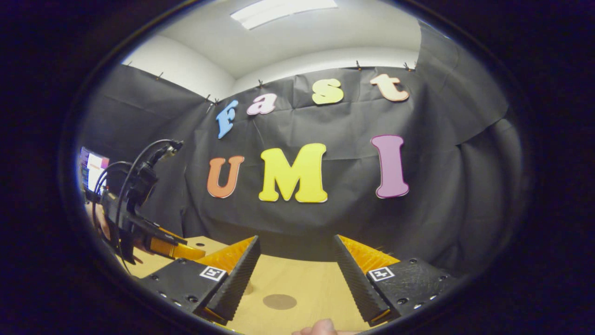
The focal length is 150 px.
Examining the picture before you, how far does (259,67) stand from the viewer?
1813mm

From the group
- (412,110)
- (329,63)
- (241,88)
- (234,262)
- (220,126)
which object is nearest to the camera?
(234,262)

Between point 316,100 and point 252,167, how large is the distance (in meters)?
0.593

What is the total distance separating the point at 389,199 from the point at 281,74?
6.453 feet

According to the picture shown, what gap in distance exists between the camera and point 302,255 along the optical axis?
600mm

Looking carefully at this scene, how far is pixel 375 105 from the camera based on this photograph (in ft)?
2.118

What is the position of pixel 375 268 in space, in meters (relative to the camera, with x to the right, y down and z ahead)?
(0.055, 0.078, 0.074)

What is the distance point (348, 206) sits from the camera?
0.566 m

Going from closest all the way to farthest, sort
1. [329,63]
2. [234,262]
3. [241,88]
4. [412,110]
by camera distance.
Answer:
[234,262] → [412,110] → [329,63] → [241,88]

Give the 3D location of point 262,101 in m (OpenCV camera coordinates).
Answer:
(-0.271, -0.601, 0.980)

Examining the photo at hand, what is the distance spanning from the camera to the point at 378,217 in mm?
518

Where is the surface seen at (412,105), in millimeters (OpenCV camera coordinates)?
(605, -399, 542)

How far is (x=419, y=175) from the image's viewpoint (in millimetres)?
482

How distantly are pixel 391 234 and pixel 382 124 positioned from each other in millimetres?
568

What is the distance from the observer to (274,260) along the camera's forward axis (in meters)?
0.603

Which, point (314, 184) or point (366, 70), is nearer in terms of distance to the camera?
point (314, 184)

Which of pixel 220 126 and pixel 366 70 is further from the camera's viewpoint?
pixel 220 126

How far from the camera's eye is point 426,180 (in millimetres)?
466

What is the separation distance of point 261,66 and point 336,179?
2449 millimetres

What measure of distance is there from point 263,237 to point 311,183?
0.387 meters

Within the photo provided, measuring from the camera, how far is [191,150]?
1.108 meters

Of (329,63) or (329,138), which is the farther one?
(329,63)

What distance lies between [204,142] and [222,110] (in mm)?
394
